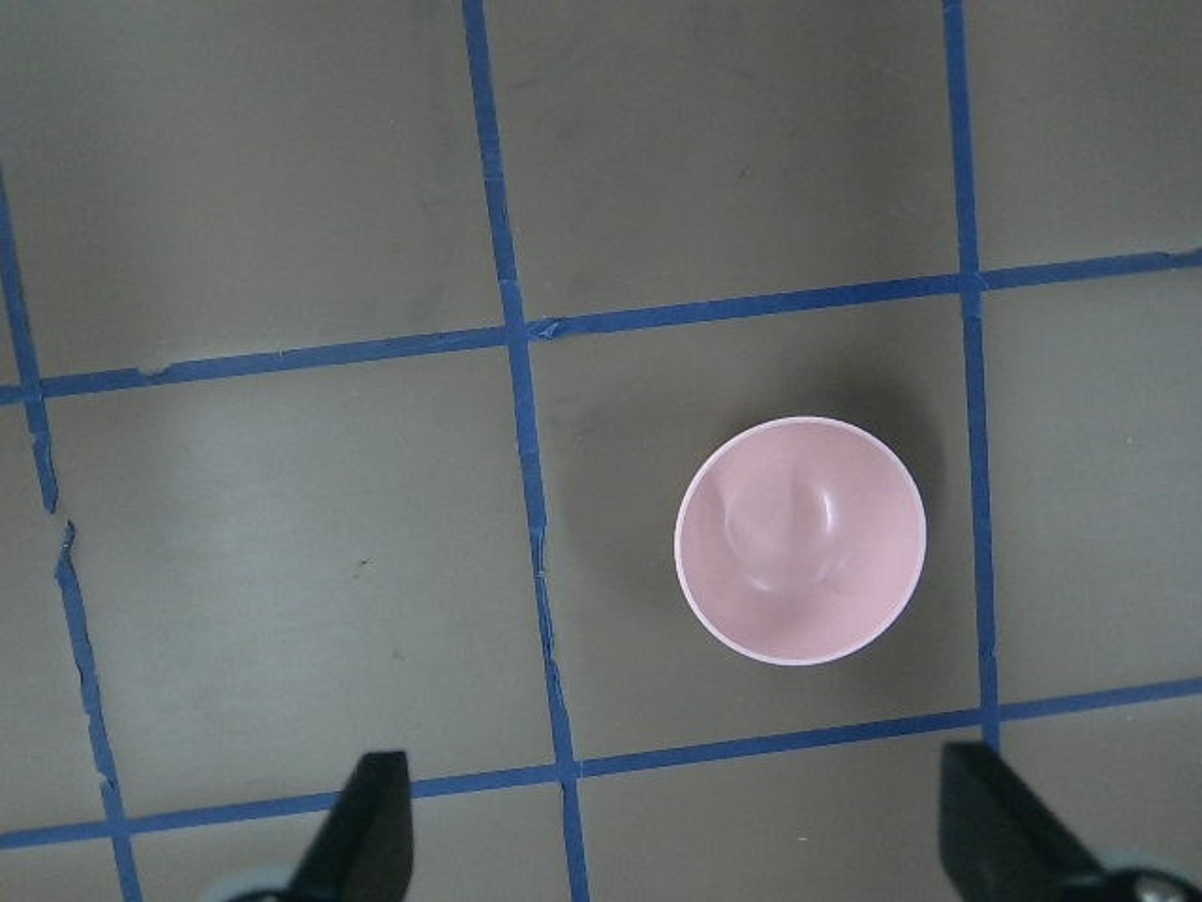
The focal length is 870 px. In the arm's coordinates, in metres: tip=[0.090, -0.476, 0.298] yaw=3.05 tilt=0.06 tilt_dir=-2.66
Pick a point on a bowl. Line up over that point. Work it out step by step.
Bowl: pixel (799, 521)
Spot straight below the gripper: (602, 525)
Offset right in the image ~ 0.103 m
Offset up in the image ~ -0.001 m
Image right, in the arm's axes = (cos(yaw), sin(yaw)) = (cos(3.05), sin(3.05)) = (-0.996, 0.091)
Image up, in the arm's axes = (-sin(yaw), cos(yaw)) = (-0.091, -0.996)
Move = offset right * image right + offset up * image up = 0.103 * (-0.996, 0.091) + (-0.001) * (-0.091, -0.996) = (-0.102, 0.010) m
Goal = tip + move = (0.090, -0.476) + (-0.102, 0.010) = (-0.012, -0.466) m
Length of the move = sqrt((-0.102)**2 + 0.010**2) = 0.102 m
Lined up to begin with (within 0.02 m)? 0.102 >= 0.02, so no
